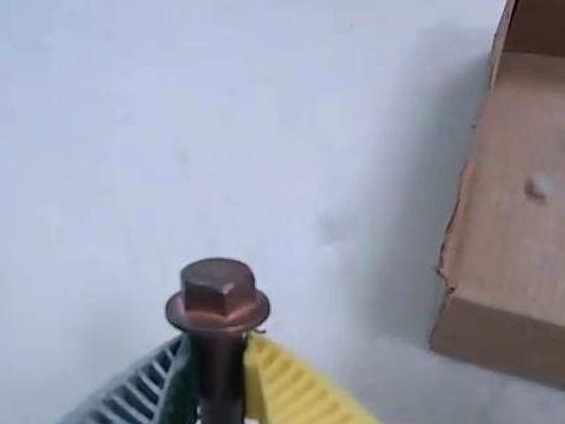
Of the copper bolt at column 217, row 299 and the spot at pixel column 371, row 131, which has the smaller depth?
That's the copper bolt at column 217, row 299.

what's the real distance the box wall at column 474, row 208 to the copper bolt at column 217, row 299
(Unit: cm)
Just about 14.3 centimeters.

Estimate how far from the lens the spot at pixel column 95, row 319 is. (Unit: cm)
I'd say 22.1 centimeters.

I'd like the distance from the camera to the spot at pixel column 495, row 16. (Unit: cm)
Close to 30.0 centimeters.

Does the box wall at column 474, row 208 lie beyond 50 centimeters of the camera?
no

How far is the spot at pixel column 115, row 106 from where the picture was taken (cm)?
Maybe 29.8 centimeters.

